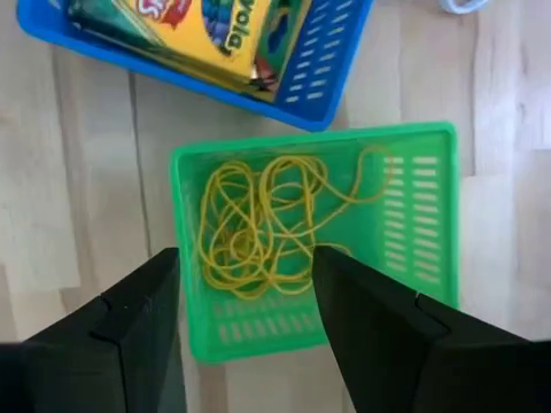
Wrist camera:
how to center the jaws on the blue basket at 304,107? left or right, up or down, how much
right 0.034 metres, then up 0.034 metres
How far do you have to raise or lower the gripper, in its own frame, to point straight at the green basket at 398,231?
down 0.045 metres
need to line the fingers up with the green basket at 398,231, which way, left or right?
right
